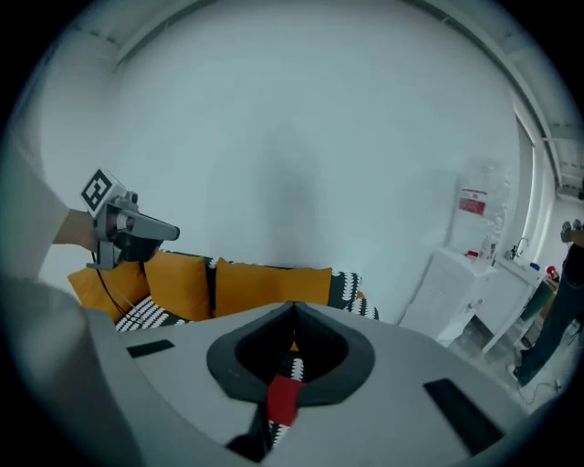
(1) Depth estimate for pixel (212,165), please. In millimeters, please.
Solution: Around 592 millimeters
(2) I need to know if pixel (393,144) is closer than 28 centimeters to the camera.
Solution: No
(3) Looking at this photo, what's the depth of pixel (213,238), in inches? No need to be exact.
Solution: Around 28 inches
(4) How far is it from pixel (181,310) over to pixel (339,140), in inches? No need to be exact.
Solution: Around 45 inches
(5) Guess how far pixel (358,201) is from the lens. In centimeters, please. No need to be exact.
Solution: Around 57 centimeters
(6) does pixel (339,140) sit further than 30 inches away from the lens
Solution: No
